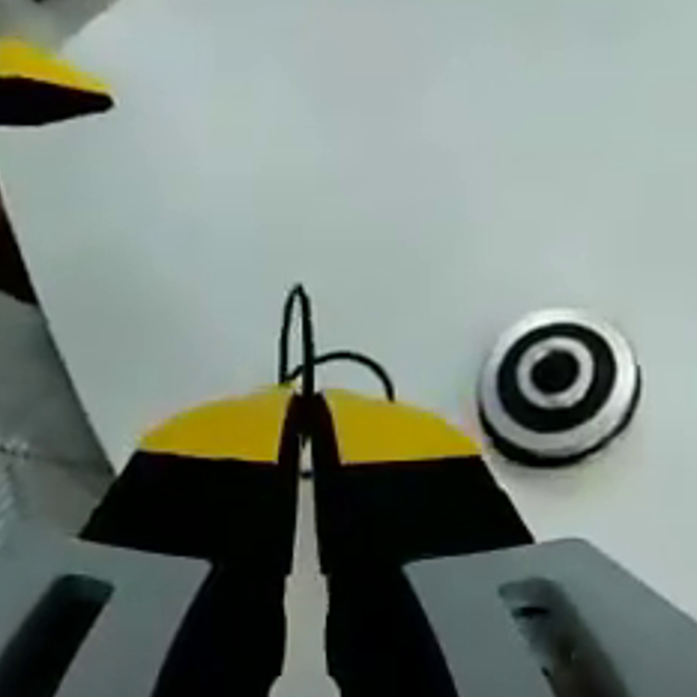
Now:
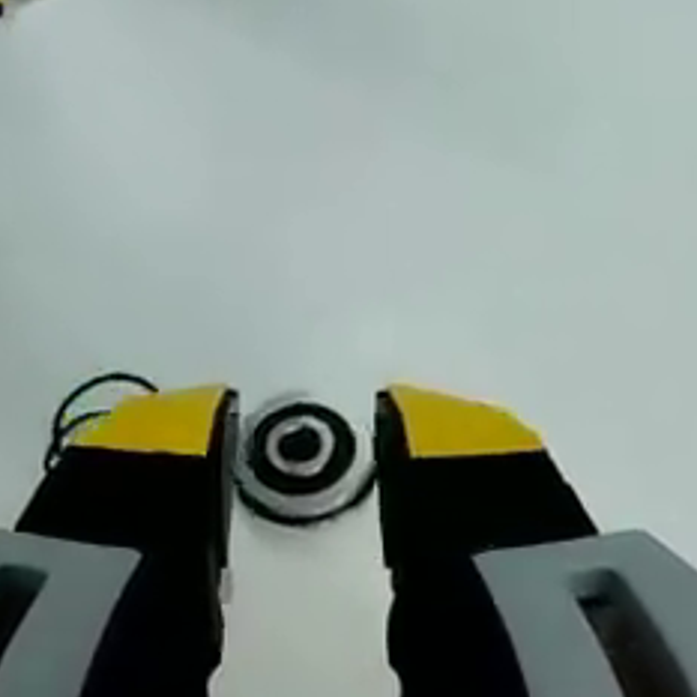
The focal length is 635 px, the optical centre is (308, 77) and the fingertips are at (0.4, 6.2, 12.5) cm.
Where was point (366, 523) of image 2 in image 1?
[632, 449]
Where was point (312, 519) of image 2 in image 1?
[579, 454]
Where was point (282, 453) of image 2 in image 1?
[537, 385]
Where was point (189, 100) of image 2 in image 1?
[292, 56]
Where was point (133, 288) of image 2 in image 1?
[303, 260]
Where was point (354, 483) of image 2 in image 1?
[620, 405]
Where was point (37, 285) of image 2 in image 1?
[197, 288]
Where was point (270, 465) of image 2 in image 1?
[526, 401]
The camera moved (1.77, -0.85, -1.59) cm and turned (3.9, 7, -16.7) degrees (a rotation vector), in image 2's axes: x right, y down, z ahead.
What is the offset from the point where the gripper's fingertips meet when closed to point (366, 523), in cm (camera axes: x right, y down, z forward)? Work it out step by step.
In image 1: (632, 449)
Lens distortion: too large to triangulate
Estimated depth ≈ 15.3 cm
Right of the camera ≈ 1.7 cm
Down from the camera ≈ 13.1 cm
From the fingertips = (right, down, depth) − fingertips = (1.7, 13.1, 15.3) − (0.4, 6.2, 12.5) = (1.3, 6.9, 2.8) cm
Between the fingers? no
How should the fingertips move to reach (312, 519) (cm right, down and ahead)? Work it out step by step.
In image 1: (579, 454)
Lens distortion: too large to triangulate
Estimated depth ≈ 14.8 cm
Right of the camera ≈ 0.1 cm
Down from the camera ≈ 12.5 cm
From the fingertips = (right, down, depth) − fingertips = (0.1, 12.5, 14.8) − (0.4, 6.2, 12.5) = (-0.3, 6.3, 2.3) cm
Between the fingers? no
